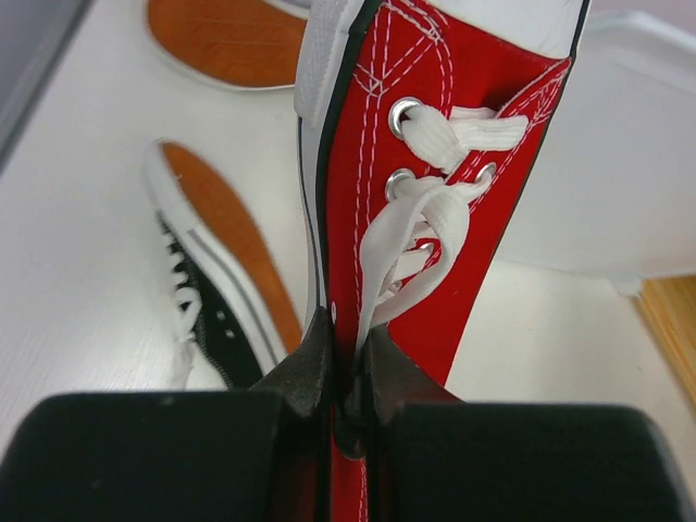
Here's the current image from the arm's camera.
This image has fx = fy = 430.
Query: From the camera, how far is pixel column 268, row 22?
Result: 38.8 cm
Query: Depth of the upturned orange sole located at column 230, row 37 from the viewer?
Result: 39.0 cm
Query: the depth at the red canvas located at column 376, row 141?
Result: 10.4 cm
Query: what depth is pixel column 195, row 199 at
Result: 32.8 cm
Query: For this image, determine the depth of pixel column 555, row 74.
Result: 12.1 cm
Query: Give me the depth of pixel column 516, row 323.
Result: 48.4 cm
